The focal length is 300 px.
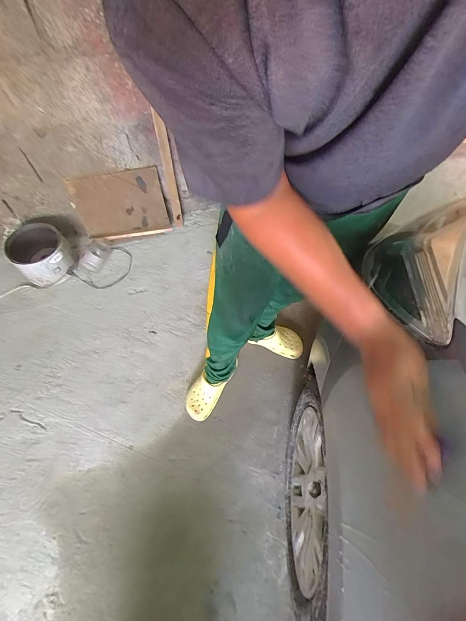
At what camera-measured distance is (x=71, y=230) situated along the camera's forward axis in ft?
5.099

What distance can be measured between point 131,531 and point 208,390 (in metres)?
0.504

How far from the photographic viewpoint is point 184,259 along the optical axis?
1567mm

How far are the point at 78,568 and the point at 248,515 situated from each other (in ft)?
1.840

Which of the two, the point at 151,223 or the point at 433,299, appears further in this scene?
the point at 151,223

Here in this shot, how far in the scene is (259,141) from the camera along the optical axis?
27.7cm

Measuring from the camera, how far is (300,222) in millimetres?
386

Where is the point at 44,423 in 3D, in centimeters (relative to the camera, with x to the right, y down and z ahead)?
(-73.1, 44.0, 115.0)

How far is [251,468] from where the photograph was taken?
1.052m

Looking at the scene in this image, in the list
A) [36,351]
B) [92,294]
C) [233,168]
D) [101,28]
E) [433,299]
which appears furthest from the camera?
[92,294]

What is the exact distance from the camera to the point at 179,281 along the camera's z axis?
1.508 metres

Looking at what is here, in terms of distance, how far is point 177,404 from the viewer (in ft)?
3.822

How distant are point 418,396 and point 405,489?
0.101 meters

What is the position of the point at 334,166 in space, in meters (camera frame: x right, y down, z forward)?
(0.109, -0.155, 0.318)

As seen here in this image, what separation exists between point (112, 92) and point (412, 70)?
1248mm

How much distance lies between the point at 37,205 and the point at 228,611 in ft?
5.833

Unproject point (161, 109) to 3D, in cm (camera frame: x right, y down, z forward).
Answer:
(-6.0, -16.8, 24.7)

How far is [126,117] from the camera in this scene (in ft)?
3.893

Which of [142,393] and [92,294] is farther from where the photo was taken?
[92,294]

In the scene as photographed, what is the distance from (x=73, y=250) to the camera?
4.689 feet

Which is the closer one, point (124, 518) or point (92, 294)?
point (124, 518)

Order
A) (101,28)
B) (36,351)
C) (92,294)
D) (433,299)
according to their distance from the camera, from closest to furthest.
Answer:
(433,299) → (101,28) → (36,351) → (92,294)

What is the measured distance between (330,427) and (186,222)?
4.549 ft
